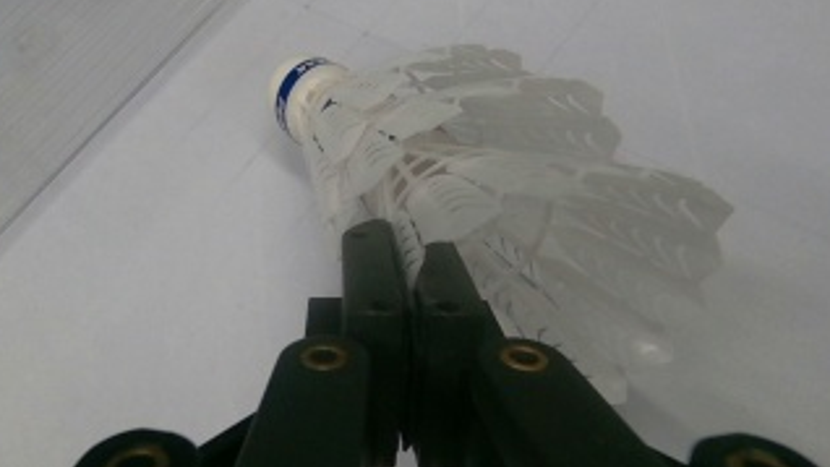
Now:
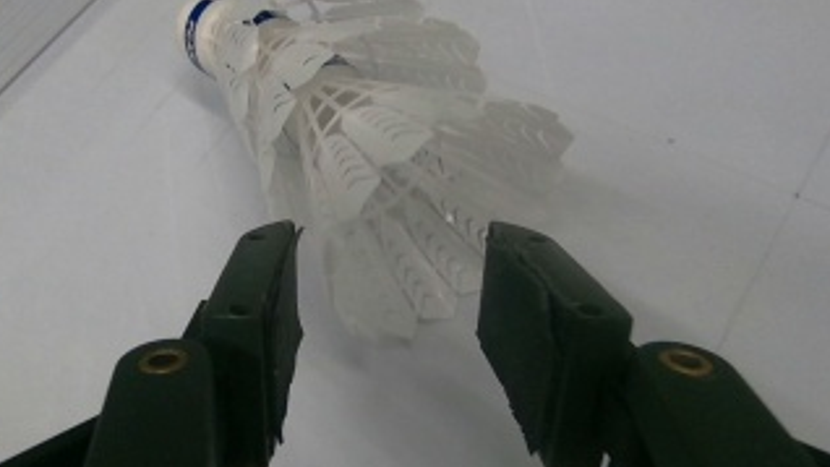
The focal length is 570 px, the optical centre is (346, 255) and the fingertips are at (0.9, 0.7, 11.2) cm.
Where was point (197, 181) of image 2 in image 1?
[283, 253]
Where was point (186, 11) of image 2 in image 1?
[284, 69]
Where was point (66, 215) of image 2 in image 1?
[152, 275]
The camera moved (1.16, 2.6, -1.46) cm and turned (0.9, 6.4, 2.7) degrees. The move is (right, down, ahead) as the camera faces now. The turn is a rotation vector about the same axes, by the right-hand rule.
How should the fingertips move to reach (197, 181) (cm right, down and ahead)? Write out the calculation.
Same point in image 1: (283, 253)
Lens distortion: small
Corrected for the turn = (283, 253) rotated by (-0.9, -6.4, -2.7) degrees = (218, 267)
Parallax in y = 267 - 181 = 86 px
Pixels from centre = 267 - 255 = 12 px
Depth = (focal length * move down - pixels from centre * move ahead) / parallax = (570 * 2.6 - 12 * (-1.46)) / 86 = (1482 - (-17.52)) / 86 = 1499.52 / 86 = 17.4 cm
Right of the camera = (x - centre x) * depth / focal length = (197 - 346) * 17.4 / 570 = -4.5 cm
Down from the camera = (y - centre y) * depth / focal length = (181 - 255) * 17.4 / 570 = -2.3 cm
From the fingertips = (right, down, depth) - fingertips = (-4.5, -2.3, 17.4) - (0.9, 0.7, 11.2) = (-5.4, -3.0, 6.2) cm
Between the fingers? no
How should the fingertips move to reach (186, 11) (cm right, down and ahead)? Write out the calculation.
Same point in image 1: (284, 69)
Lens distortion: small
Corrected for the turn = (284, 69) rotated by (-0.9, -6.4, -2.7) degrees = (210, 80)
Parallax in y = 80 - 11 = 69 px
Pixels from centre = 80 - 255 = -175 px
Depth = (focal length * move down - pixels from centre * move ahead) / parallax = (570 * 2.6 - (-175) * (-1.46)) / 69 = (1482 - 255.5) / 69 = 1226.5 / 69 = 17.8 cm
Right of the camera = (x - centre x) * depth / focal length = (186 - 346) * 17.8 / 570 = -5.0 cm
Down from the camera = (y - centre y) * depth / focal length = (11 - 255) * 17.8 / 570 = -7.6 cm
From the fingertips = (right, down, depth) - fingertips = (-5.0, -7.6, 17.8) - (0.9, 0.7, 11.2) = (-5.9, -8.3, 6.6) cm
Between the fingers? no
